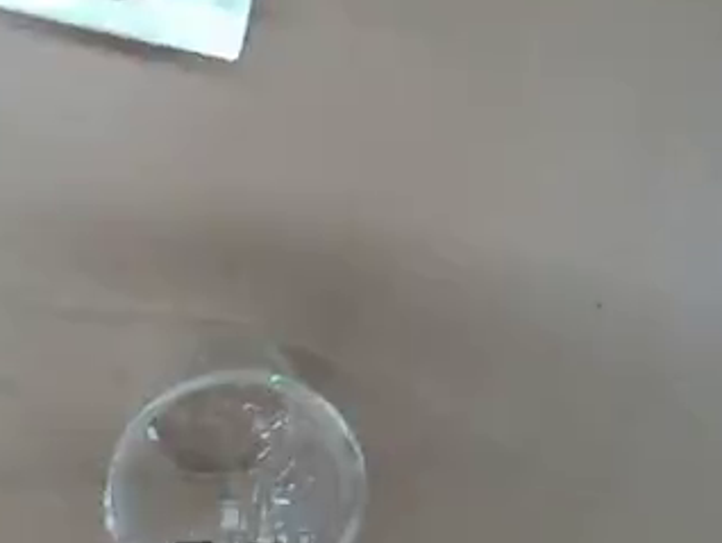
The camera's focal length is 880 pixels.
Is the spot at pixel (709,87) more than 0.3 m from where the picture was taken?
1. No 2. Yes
2
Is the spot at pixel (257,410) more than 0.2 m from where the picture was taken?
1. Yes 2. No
1
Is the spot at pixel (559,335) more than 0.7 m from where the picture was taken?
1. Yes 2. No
2
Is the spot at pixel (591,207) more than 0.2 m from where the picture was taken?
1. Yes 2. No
1
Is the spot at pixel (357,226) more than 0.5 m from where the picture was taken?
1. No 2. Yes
1
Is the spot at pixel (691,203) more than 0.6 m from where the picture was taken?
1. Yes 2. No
2
